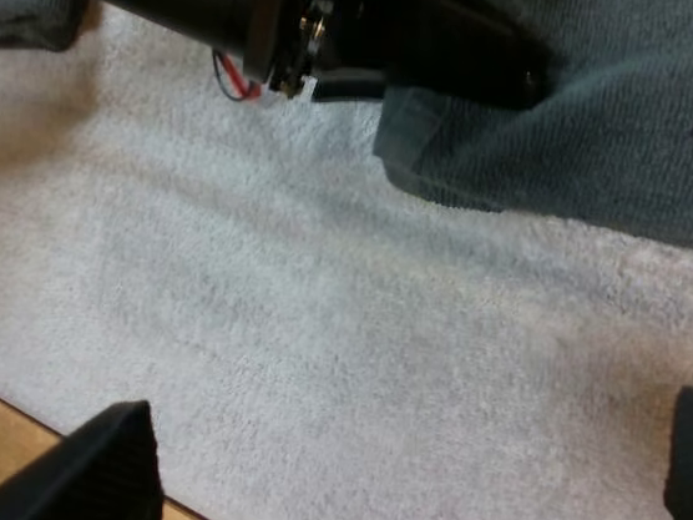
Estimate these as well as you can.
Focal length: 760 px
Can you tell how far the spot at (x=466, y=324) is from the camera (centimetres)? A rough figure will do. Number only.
31
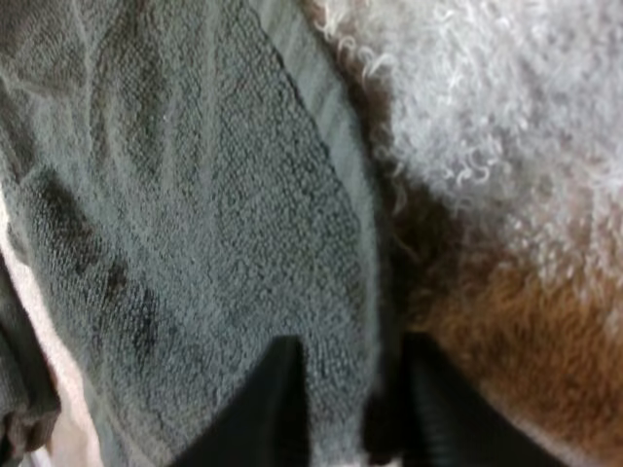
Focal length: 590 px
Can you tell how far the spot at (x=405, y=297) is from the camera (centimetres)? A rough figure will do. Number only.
12
